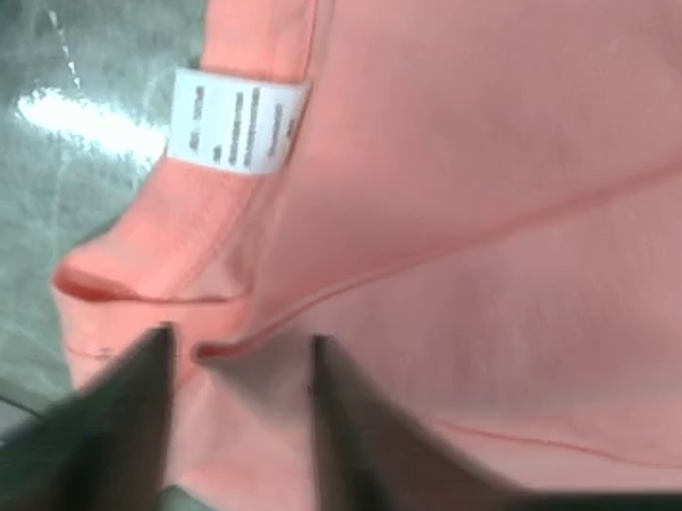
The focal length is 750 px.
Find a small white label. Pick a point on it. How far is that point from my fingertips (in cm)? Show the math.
Where the fingertips would meet: pixel (241, 349), depth ≈ 14.9 cm
Small white label: pixel (232, 124), depth ≈ 19.8 cm
Ahead = object depth - fingertip depth = 19.8 - 14.9 = 4.9 cm
Right of the fingertips ≈ -0.4 cm
Down from the fingertips ≈ -5.4 cm
Total distance = √(ahead² + right² + down²) = √(4.9² + (-0.4)² + (-5.4)²) = 7.3 cm
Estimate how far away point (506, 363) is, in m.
0.212
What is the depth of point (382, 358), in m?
0.215
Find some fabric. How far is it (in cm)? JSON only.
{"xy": [574, 198], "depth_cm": 20.3}
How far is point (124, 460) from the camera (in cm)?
10.4
